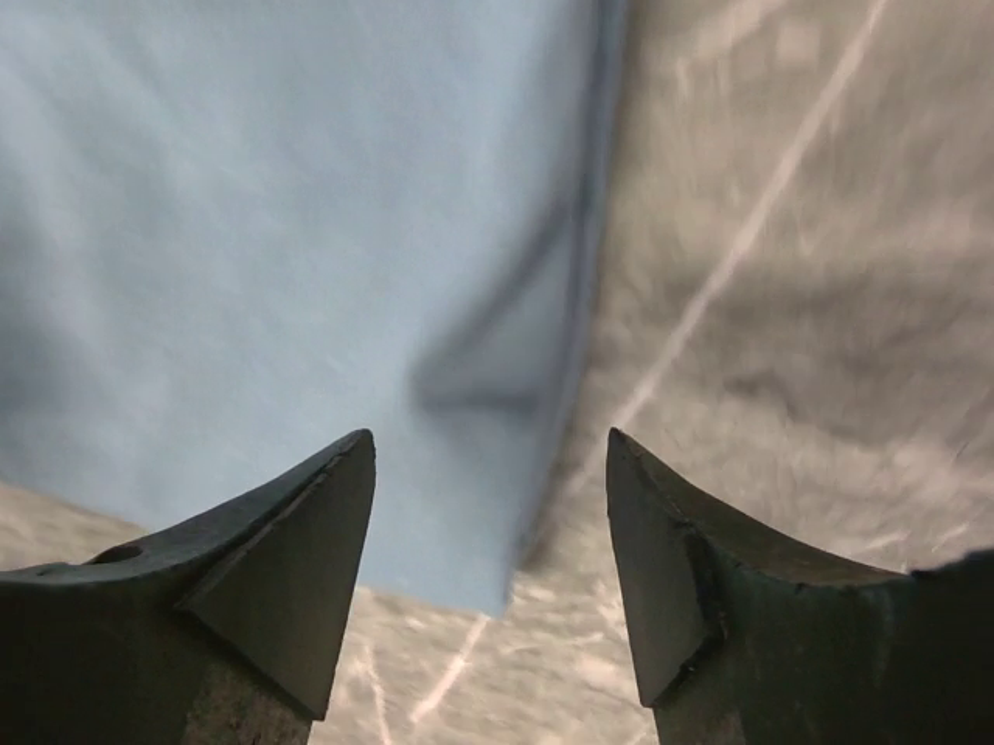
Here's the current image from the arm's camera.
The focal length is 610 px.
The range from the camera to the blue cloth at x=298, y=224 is 19.5 centimeters.
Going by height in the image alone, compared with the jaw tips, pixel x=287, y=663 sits lower.
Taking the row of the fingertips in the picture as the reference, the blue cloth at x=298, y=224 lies above it.
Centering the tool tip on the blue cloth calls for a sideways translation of 6.3 centimeters to the left.
